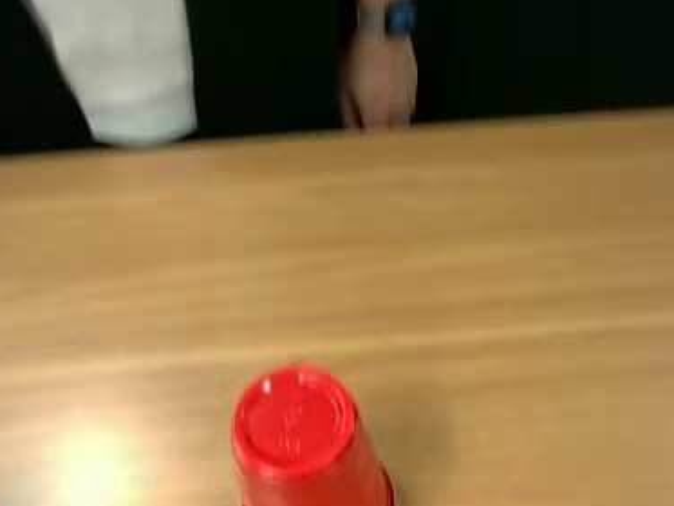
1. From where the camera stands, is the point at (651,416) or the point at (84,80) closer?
the point at (651,416)
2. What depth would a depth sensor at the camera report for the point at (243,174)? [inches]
24.9 in
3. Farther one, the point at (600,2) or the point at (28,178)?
the point at (600,2)
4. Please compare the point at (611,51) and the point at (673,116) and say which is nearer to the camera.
the point at (673,116)
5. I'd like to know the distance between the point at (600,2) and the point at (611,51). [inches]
2.9 in
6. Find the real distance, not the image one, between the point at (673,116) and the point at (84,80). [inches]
21.0 in
